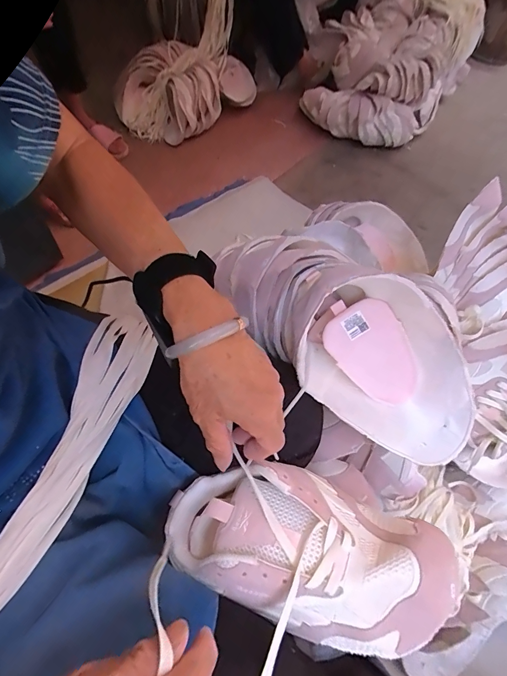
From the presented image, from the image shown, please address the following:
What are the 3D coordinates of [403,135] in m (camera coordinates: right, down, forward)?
(0.541, -0.729, 1.322)

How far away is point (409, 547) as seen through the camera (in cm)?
30.1

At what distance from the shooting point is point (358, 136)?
1340 millimetres

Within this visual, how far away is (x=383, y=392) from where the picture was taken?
40.5cm

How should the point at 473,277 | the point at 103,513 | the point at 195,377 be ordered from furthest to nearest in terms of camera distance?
the point at 473,277, the point at 103,513, the point at 195,377

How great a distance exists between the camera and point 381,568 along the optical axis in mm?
289

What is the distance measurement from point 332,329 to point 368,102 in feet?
4.11

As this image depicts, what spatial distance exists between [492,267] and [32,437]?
59.9cm

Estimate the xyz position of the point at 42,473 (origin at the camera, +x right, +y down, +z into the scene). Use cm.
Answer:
(-17.1, 11.0, 29.8)

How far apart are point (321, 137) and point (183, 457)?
4.748 ft

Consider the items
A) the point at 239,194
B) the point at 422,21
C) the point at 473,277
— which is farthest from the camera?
the point at 422,21

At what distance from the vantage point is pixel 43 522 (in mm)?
277

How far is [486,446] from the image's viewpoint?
52.3cm

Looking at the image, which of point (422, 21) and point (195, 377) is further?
point (422, 21)

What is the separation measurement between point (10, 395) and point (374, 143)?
147.3 centimetres

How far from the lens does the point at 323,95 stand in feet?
4.43

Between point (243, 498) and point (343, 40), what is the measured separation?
1698 mm

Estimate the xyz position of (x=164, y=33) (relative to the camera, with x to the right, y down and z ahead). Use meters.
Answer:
(-0.420, -1.443, 1.737)

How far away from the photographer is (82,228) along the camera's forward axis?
31.9 centimetres

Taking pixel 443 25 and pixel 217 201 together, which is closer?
pixel 217 201

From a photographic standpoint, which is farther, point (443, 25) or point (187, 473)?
point (443, 25)

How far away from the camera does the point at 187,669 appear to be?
7.62 inches

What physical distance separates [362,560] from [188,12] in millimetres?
2112
